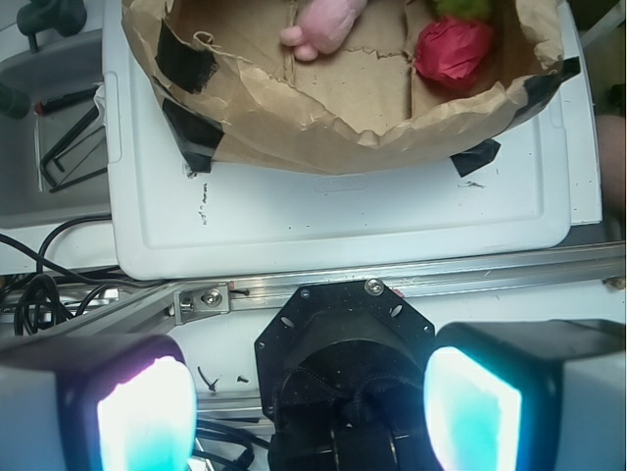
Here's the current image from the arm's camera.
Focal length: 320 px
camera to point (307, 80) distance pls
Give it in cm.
27.7
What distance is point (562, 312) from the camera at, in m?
0.292
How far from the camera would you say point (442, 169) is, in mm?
281
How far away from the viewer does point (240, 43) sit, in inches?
11.0
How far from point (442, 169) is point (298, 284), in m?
0.162
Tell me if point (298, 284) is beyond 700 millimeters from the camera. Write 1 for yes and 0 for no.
0
